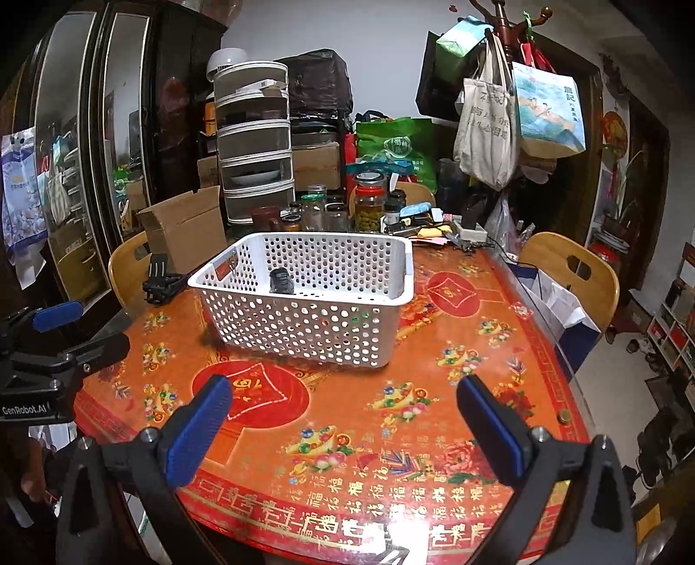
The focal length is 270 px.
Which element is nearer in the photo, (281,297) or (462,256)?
(281,297)

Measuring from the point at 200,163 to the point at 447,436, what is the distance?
1469mm

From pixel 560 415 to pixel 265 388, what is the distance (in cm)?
41.8

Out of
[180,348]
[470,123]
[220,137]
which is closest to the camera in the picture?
[180,348]

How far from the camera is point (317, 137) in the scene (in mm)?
1004

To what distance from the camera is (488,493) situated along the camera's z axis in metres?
0.197

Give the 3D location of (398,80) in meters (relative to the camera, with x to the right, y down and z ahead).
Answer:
(0.306, -1.245, 1.120)

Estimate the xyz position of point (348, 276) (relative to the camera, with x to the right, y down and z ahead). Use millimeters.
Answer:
(7, -41, 499)

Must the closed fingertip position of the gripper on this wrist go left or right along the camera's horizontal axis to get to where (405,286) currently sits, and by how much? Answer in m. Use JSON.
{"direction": "right", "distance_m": 0.069}

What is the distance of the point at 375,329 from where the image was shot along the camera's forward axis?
0.307m

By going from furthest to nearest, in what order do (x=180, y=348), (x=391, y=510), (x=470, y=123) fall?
1. (x=470, y=123)
2. (x=180, y=348)
3. (x=391, y=510)

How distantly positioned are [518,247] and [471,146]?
1.369 ft

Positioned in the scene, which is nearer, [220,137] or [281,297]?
[281,297]

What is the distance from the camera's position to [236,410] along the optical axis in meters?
0.306

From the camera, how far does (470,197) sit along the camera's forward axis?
112.9cm

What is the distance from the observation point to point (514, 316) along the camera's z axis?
0.450 m

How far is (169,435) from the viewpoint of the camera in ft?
0.211

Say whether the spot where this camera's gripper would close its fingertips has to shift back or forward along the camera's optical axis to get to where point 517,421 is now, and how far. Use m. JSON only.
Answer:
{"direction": "back", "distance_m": 0.059}

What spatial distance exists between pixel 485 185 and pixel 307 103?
0.876 metres

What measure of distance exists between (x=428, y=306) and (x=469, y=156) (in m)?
0.680

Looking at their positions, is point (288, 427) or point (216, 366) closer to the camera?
point (288, 427)

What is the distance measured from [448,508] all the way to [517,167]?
3.516 feet

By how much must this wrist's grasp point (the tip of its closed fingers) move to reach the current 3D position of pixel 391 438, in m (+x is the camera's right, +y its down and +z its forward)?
(0.053, 0.124, 0.145)

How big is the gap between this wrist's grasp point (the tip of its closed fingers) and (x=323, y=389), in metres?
0.228

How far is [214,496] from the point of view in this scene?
20.4cm

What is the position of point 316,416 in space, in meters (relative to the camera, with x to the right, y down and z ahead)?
(-0.035, 0.144, 0.304)

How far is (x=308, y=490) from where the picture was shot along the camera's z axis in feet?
0.729
